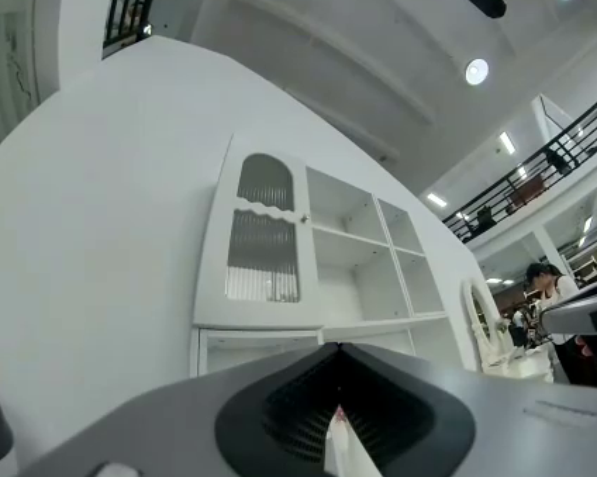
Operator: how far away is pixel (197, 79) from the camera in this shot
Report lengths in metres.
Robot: approx. 1.301 metres
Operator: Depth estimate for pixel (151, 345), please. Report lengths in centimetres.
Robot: approx. 51.1 centimetres
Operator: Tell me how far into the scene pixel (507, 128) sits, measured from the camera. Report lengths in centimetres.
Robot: approx. 369.3 centimetres
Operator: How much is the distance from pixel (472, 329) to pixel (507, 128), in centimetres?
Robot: approx. 611.3 centimetres
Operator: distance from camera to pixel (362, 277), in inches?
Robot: approx. 36.6 inches
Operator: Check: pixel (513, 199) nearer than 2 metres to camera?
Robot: no
